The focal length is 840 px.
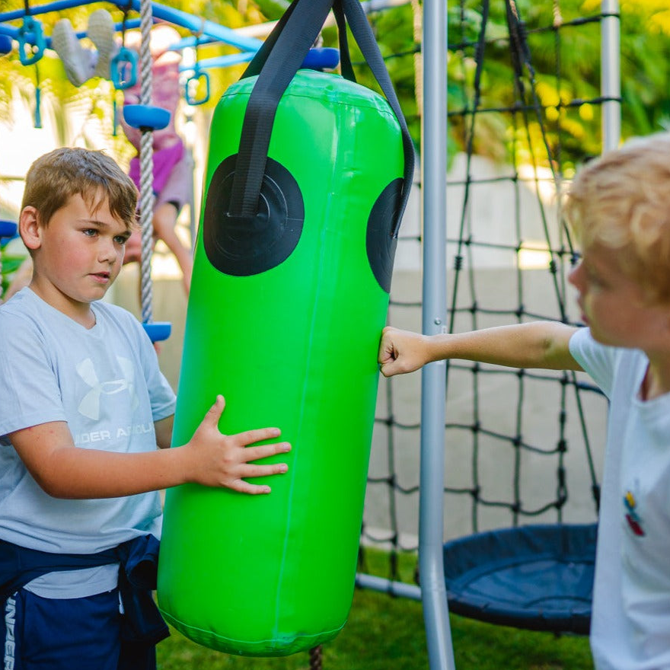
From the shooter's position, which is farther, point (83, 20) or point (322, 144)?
point (83, 20)

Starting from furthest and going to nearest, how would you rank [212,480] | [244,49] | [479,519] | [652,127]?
[652,127] → [479,519] → [244,49] → [212,480]

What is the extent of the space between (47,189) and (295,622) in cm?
69

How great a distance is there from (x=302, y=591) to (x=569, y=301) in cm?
347

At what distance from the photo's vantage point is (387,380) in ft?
12.3

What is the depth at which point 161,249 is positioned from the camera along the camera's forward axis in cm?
526

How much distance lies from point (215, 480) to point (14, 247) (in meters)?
3.70

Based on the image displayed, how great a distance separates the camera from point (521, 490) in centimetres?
371

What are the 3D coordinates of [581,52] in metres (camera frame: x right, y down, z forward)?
(2.02, -2.31, 6.91)

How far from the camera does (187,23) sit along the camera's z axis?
2.18 m

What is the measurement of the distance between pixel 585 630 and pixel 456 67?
5085 mm

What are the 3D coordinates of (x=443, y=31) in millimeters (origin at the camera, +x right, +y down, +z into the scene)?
(208, -583, 1620)

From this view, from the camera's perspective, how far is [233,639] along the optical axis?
3.65 ft

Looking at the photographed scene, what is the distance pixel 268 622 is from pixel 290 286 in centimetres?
44

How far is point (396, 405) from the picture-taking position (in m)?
4.09

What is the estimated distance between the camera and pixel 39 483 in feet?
3.57

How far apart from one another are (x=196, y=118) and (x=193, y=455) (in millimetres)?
4090

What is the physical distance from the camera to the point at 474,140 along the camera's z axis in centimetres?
704

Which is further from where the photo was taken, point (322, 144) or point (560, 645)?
point (560, 645)

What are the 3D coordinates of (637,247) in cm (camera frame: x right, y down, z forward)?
(30, -9, 83)

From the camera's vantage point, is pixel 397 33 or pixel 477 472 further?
pixel 397 33

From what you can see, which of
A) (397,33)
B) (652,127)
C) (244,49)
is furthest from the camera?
(652,127)

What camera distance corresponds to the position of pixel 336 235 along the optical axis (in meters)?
1.13
